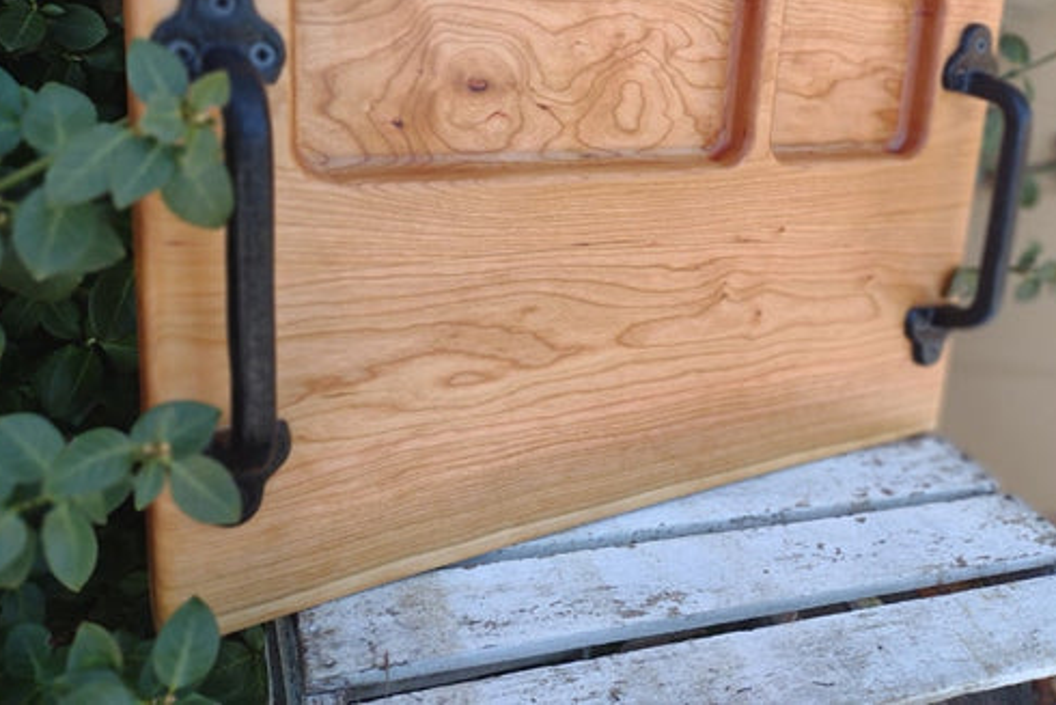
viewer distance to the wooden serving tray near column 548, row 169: 61.2 cm
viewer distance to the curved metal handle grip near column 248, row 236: 51.4 cm
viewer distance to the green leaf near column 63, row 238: 49.7 cm
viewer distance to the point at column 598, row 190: 62.0 cm
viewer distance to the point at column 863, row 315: 73.9 cm
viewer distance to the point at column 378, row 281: 57.4 cm
